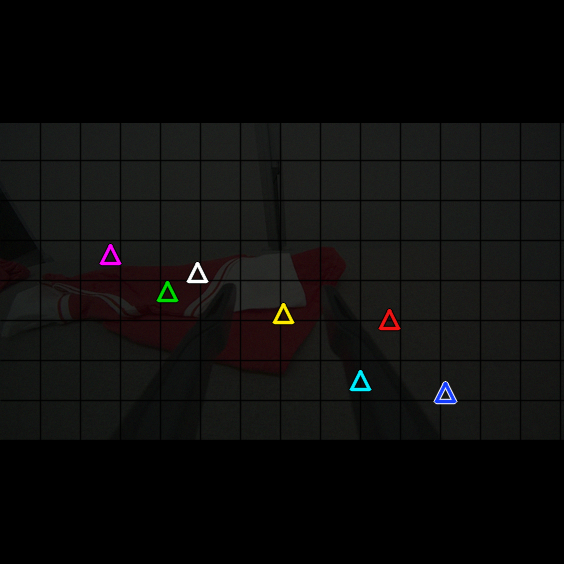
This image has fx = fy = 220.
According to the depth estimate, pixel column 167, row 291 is 28 cm from the camera.
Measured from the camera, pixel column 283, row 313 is 24 cm away.
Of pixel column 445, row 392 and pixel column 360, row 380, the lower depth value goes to pixel column 360, row 380.
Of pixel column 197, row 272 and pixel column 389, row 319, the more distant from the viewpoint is pixel column 197, row 272.
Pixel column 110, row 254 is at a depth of 84 cm.
